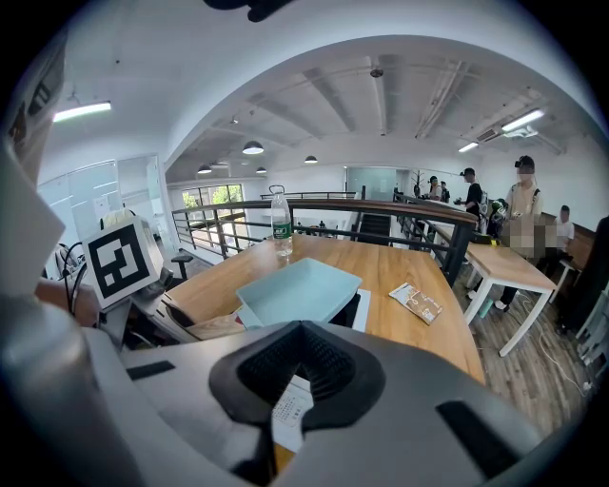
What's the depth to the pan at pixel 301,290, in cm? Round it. 30
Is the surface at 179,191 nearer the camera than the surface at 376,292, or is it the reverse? surface at 376,292
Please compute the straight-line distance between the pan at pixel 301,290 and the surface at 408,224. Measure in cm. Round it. 341
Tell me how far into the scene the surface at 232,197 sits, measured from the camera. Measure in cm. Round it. 588
